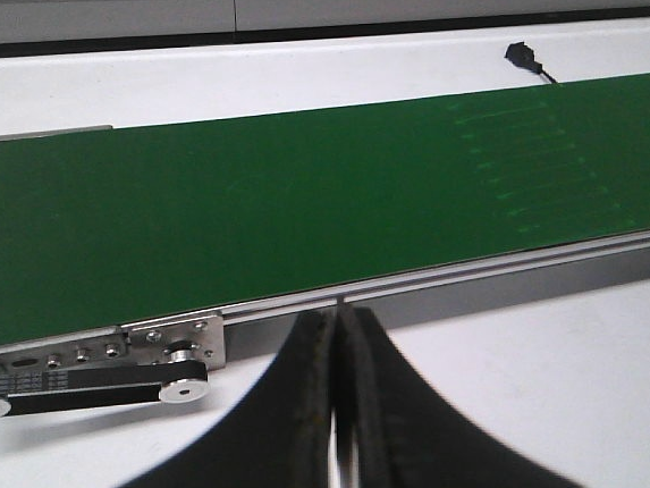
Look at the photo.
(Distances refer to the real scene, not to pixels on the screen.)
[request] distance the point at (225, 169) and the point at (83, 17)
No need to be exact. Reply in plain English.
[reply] That's roughly 26 cm.
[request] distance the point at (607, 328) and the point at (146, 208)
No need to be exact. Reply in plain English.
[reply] That's roughly 32 cm.
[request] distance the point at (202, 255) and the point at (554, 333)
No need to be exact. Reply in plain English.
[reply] That's roughly 25 cm.
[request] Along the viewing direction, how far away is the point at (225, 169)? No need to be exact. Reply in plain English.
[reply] About 37 cm from the camera.
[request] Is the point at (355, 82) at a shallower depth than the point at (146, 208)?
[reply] no
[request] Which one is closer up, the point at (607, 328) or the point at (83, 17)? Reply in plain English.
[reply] The point at (607, 328) is closer.
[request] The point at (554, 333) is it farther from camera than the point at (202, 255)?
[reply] yes
